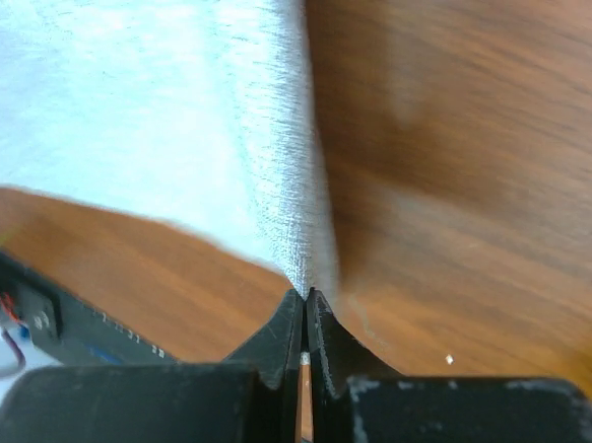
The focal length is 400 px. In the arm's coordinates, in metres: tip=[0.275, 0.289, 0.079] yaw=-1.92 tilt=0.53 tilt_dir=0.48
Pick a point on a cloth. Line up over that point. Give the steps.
Cloth: at (151, 108)
Where the gripper would land: (363, 218)
Gap right in the picture ~ -0.123 m
Gap up in the picture ~ 0.048 m
Picture right, in the arm's axes = (cos(yaw), sin(yaw)) = (cos(-1.92), sin(-1.92)) = (-0.342, -0.940)
Picture up, in the arm's axes = (-sin(yaw), cos(yaw)) = (0.940, -0.342)
Move = gap right * picture right + gap up * picture up = -0.123 * (-0.342, -0.940) + 0.048 * (0.940, -0.342) = (0.087, 0.099) m
Target = tip + move = (0.275, 0.289) + (0.087, 0.099) = (0.362, 0.388) m
Distance to move = sqrt(0.087**2 + 0.099**2) = 0.132 m
Lined up to begin with (within 0.02 m)? 0.132 >= 0.02, so no
